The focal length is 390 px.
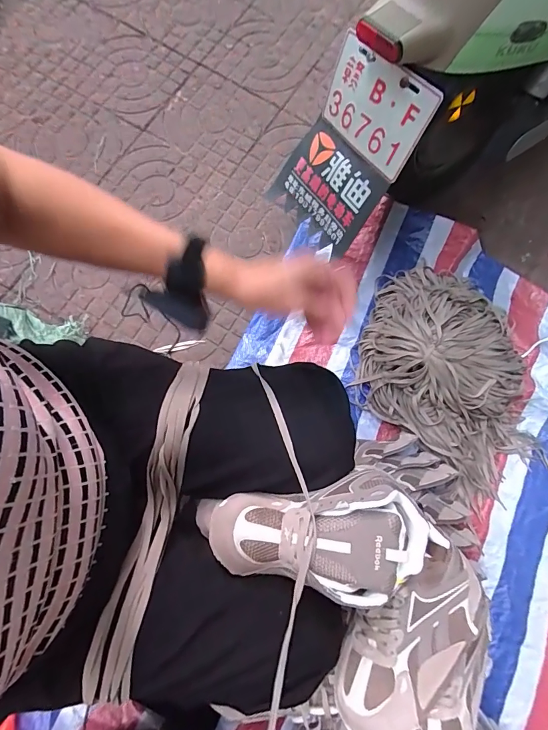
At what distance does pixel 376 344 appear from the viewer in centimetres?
79.9

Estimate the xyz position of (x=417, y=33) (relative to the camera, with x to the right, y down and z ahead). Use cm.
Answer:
(19.6, -45.1, 53.2)

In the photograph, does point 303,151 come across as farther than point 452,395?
Yes

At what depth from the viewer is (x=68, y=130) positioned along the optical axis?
3.089ft

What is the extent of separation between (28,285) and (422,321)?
81.3 cm

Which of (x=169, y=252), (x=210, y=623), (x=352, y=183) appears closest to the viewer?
(x=169, y=252)

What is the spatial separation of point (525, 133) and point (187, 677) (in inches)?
37.55

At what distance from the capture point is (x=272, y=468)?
0.440 m

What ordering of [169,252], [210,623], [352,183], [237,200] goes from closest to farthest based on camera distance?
1. [169,252]
2. [210,623]
3. [352,183]
4. [237,200]

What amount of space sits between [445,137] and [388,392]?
1.807ft

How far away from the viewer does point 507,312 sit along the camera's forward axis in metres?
0.870

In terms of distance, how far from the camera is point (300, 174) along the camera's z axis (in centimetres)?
79.0

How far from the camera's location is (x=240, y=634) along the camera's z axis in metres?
0.413

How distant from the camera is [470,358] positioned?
71.5cm

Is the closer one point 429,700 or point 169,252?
point 169,252

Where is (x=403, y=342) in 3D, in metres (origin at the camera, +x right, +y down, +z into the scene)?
(0.245, -0.042, 0.740)

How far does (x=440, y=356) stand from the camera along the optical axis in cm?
69.6

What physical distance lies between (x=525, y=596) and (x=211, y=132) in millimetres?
1212

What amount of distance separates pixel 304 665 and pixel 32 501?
35.5 cm

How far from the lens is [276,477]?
1.466ft

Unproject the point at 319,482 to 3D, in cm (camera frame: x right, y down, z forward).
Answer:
(5.4, 13.8, 46.0)

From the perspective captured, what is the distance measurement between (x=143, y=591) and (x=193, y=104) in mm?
1060

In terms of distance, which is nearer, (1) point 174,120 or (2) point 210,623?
(2) point 210,623
